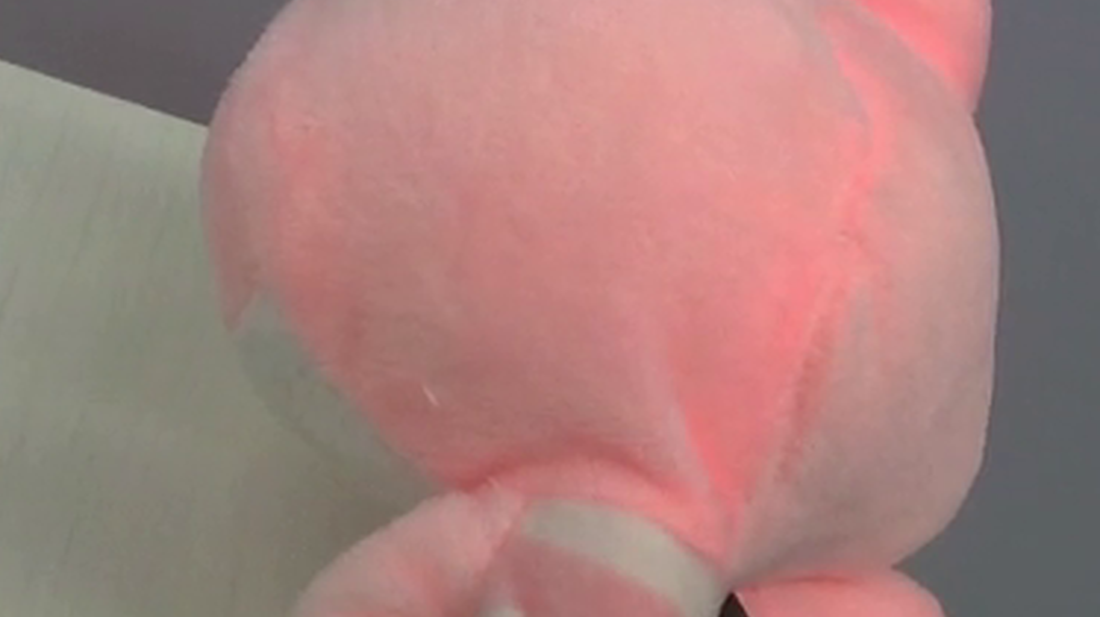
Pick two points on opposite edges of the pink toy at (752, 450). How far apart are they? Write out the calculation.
Actual size ≈ 7.8 cm
Edge pixels: (333, 450), (980, 450)
Size in pixels = 980 - 333 = 647 px
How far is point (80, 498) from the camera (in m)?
0.192
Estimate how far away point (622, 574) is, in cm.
11.4
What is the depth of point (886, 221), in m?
0.129
